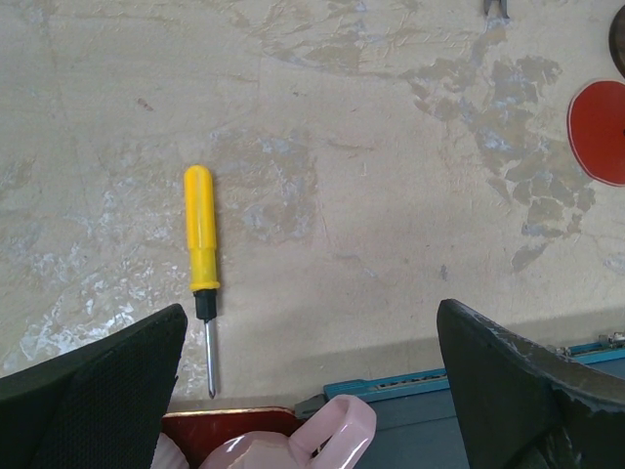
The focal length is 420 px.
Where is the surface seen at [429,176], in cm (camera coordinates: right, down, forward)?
(8.5, -4.2, 30.3)

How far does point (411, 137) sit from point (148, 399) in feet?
0.824

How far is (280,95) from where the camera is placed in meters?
0.304

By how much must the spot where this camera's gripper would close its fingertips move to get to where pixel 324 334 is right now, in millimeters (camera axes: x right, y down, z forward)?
(8, 41, 133)

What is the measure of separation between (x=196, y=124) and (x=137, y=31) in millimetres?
81

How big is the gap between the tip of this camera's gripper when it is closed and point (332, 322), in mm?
139

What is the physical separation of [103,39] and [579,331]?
15.73 inches

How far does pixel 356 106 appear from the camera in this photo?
0.307 metres

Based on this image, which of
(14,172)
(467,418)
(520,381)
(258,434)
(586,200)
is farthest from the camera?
(586,200)

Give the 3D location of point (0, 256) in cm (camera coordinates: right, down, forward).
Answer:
(-19.7, 1.4, 27.5)

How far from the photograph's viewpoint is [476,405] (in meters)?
0.107

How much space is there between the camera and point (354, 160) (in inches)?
11.83

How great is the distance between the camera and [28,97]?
29.2 cm

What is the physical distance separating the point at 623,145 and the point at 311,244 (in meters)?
0.260

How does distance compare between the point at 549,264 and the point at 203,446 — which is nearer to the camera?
the point at 203,446

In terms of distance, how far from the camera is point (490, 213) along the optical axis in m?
0.302

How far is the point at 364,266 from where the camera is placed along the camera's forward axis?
289 millimetres

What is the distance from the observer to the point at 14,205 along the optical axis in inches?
11.02

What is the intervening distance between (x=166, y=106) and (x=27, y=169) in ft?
0.321

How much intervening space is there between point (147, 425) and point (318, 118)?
0.773 ft

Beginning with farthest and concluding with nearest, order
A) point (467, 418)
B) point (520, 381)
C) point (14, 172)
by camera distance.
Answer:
point (14, 172), point (467, 418), point (520, 381)

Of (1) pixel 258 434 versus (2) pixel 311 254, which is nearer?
(1) pixel 258 434

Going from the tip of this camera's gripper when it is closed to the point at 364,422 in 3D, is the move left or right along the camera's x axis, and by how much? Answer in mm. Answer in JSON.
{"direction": "right", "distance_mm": 22}

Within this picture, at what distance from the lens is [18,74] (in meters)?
0.293

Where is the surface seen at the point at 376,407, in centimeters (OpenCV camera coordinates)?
(3.6, 9.8, 23.5)

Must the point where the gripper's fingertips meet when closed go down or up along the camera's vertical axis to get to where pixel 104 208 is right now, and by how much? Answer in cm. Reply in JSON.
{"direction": "up", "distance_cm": 4.3}
